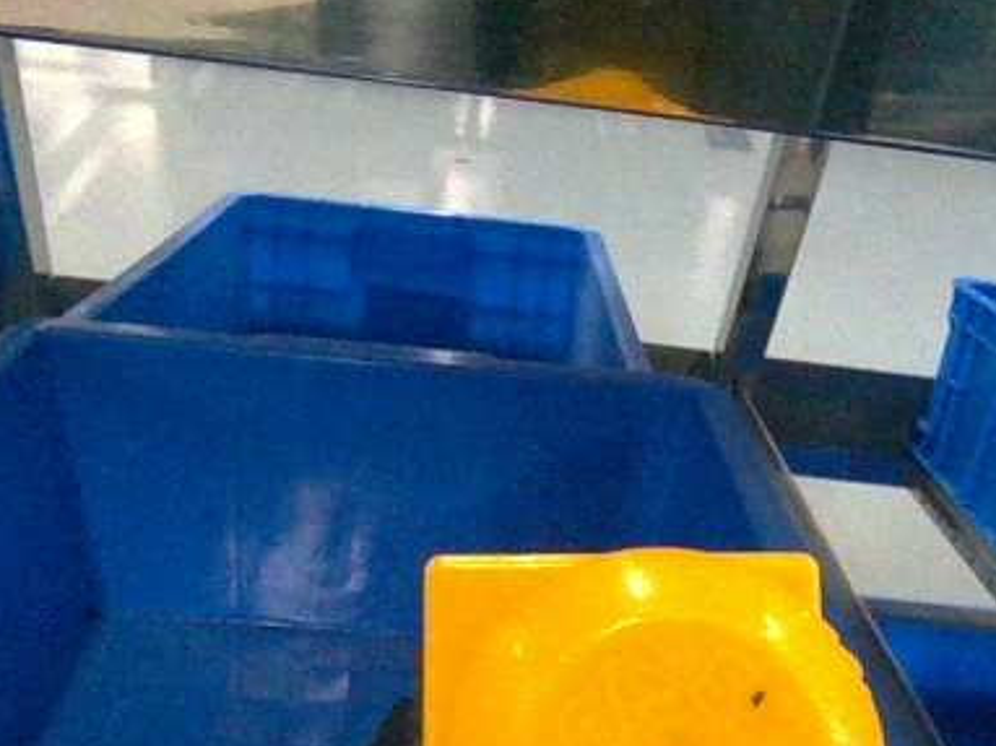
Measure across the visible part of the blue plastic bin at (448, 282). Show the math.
Real size ≈ 33.5 cm
Edge pixels: (149, 255), (623, 298)
Size in pixels = √((623 − 149)² + (298 − 255)²) = 476 px
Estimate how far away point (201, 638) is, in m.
0.59
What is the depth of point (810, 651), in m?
0.07
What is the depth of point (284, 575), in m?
0.59
